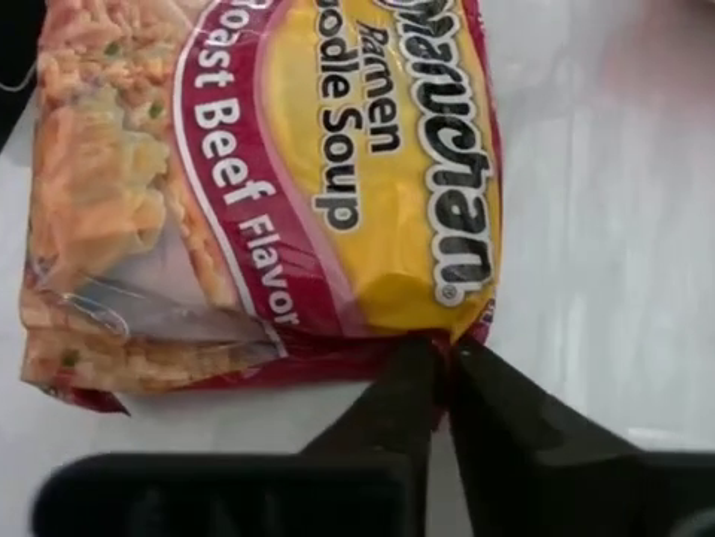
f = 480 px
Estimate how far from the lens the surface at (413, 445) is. 6.0 centimeters
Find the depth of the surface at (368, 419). 6.6 centimeters
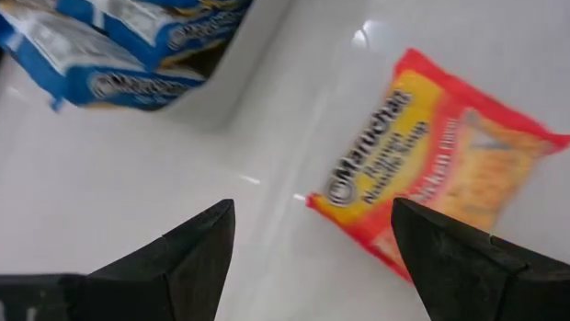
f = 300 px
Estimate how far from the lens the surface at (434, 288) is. 8.0 centimeters
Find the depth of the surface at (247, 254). 25.0 centimeters
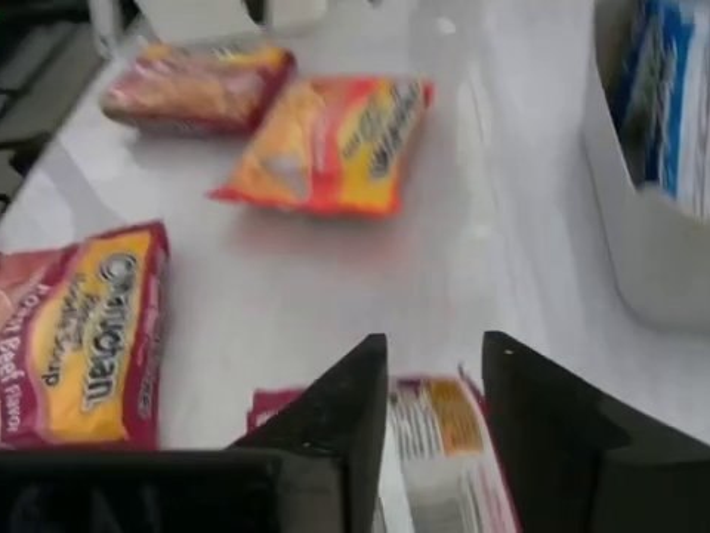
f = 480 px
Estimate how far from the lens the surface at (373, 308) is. 26.3 centimeters
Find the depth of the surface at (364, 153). 29.8 centimeters
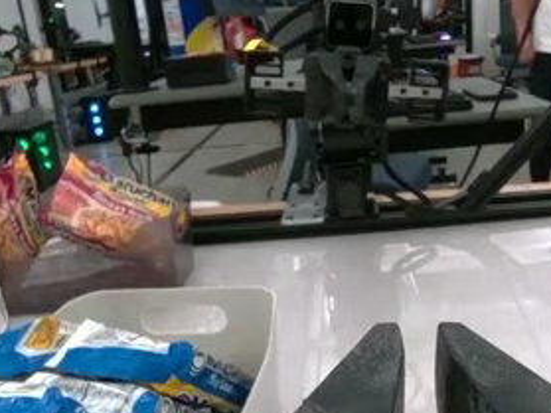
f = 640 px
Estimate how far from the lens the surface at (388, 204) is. 79.2 centimeters
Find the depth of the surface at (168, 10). 135.6 centimeters
